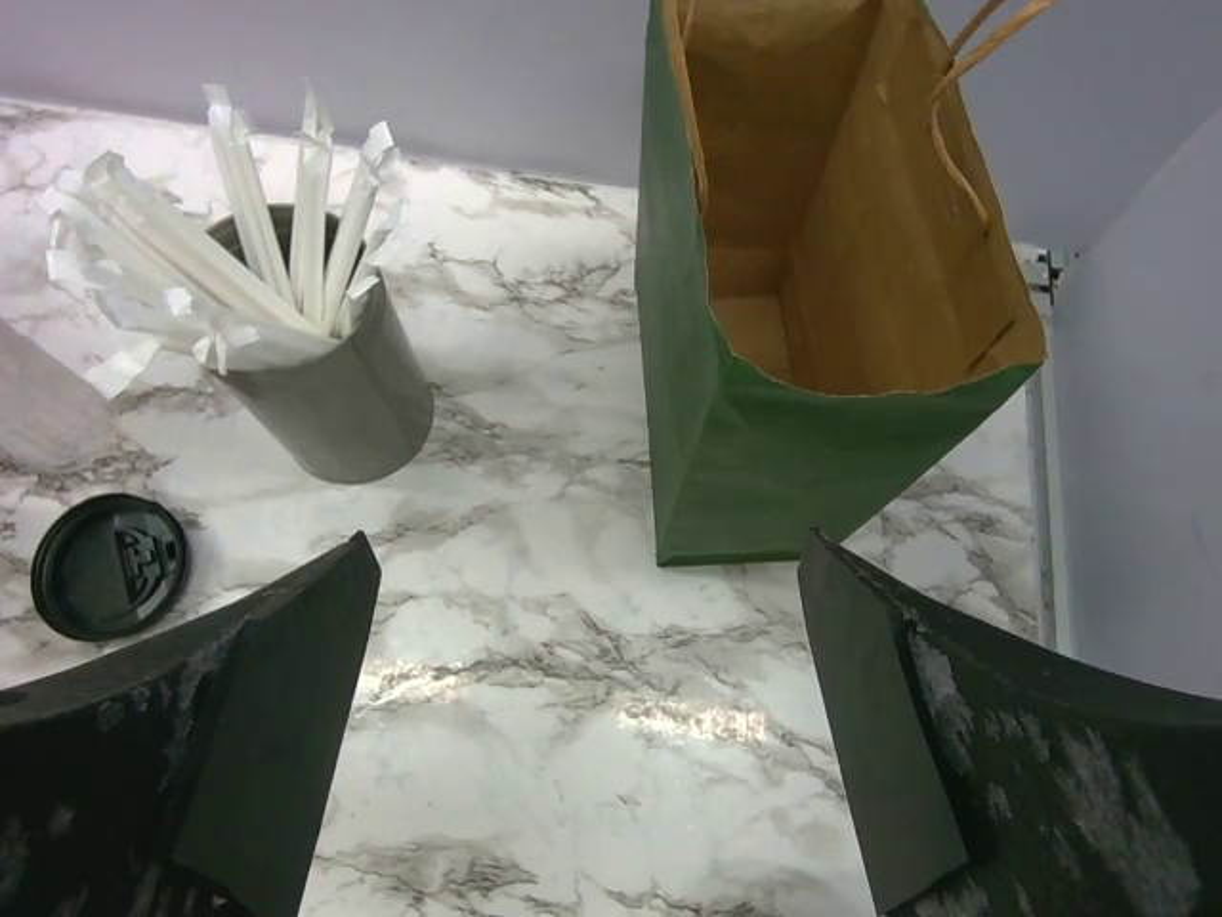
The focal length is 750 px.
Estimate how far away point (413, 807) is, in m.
0.438
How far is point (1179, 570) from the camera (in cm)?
43.3
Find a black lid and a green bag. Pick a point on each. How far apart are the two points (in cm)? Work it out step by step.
Black lid: at (111, 562), depth ≈ 47.3 cm
Green bag: at (837, 314), depth ≈ 44.6 cm
Difference across the image ≈ 47.8 cm
Depth difference = 47.3 - 44.6 = 2.7 cm
Total distance = sqrt(difference across the image^2 + depth difference^2) = sqrt(47.8^2 + 2.7^2) = 47.9 cm
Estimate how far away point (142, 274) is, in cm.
33.4
